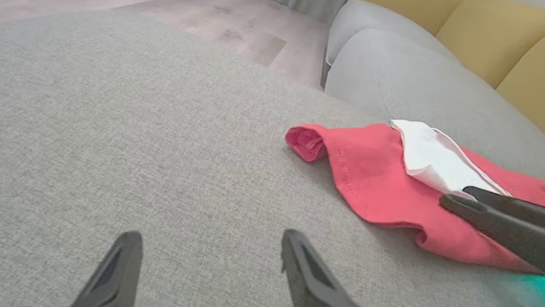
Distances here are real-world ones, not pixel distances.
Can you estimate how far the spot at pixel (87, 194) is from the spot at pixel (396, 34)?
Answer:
Looks like 150.4 centimeters.
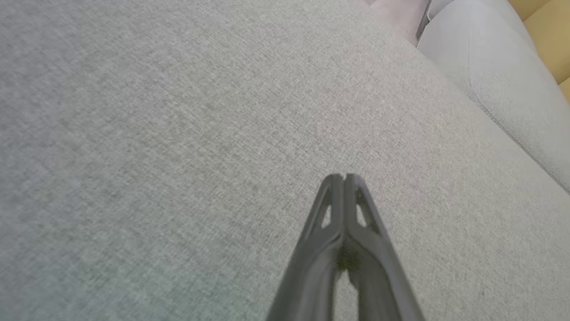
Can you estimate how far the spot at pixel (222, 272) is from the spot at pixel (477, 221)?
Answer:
Looks like 17.4 centimeters.
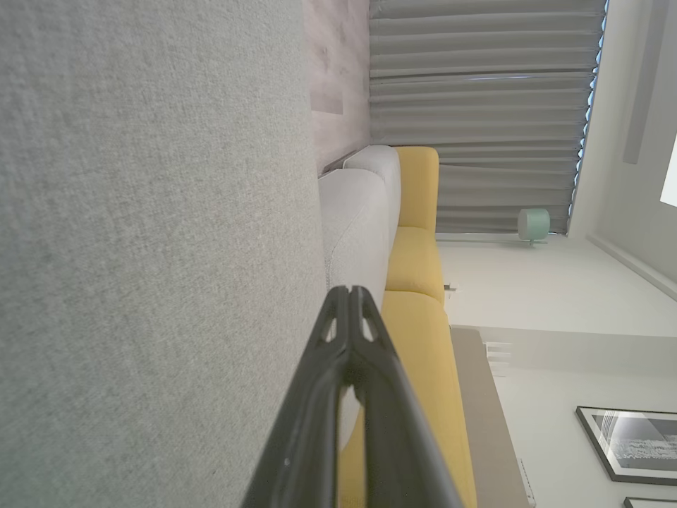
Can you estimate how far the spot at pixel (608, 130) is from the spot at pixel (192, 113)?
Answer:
Looks like 397.1 centimeters.
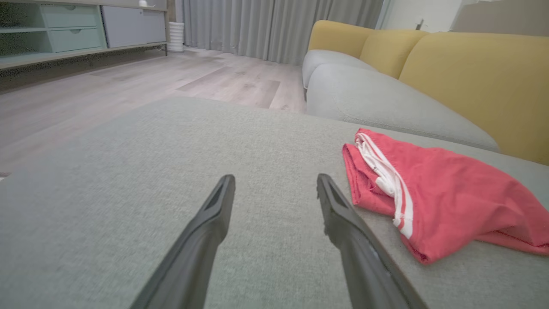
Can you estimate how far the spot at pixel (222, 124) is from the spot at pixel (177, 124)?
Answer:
Looks like 6.9 centimeters.
